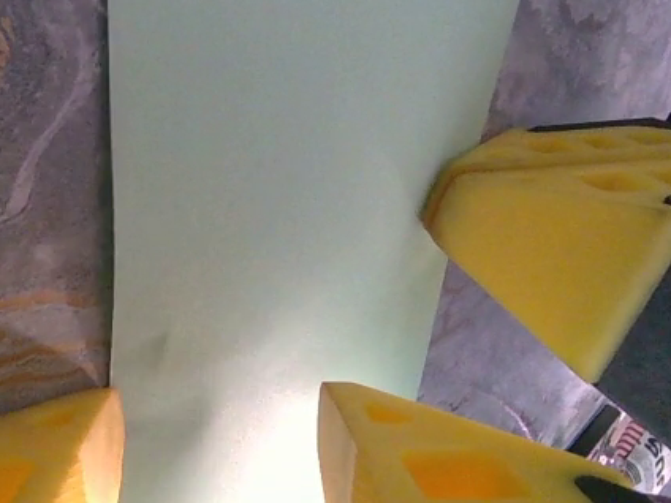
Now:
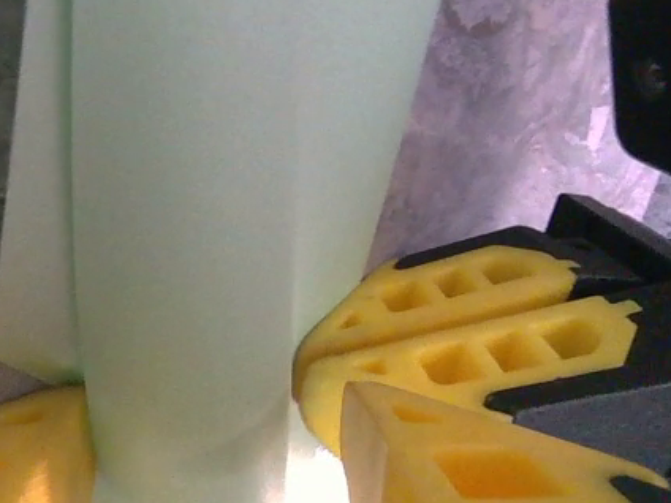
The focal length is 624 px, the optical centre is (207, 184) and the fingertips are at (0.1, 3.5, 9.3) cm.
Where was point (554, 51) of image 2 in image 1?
[642, 57]
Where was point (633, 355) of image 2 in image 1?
out of view
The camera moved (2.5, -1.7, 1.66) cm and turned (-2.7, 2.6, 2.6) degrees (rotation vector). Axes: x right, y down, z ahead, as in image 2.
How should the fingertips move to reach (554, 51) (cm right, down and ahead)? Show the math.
Same point in image 1: (642, 57)
Lens distortion: too large to triangulate
Estimated depth ≈ 19.1 cm
Right of the camera ≈ 10.8 cm
Down from the camera ≈ -4.1 cm
From the fingertips = (right, down, depth) − fingertips = (10.8, -4.1, 19.1) − (0.1, 3.5, 9.3) = (10.7, -7.6, 9.8) cm
Would the fingertips close on that exact spot? no
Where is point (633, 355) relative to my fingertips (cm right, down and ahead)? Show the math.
Same point in image 1: out of view, so can't triangulate
Estimated depth ≈ 10.9 cm
Right of the camera ≈ 7.6 cm
Down from the camera ≈ 3.0 cm
From the fingertips = (right, down, depth) − fingertips = (7.6, 3.0, 10.9) − (0.1, 3.5, 9.3) = (7.5, -0.5, 1.6) cm
Would the fingertips close on that exact spot? no
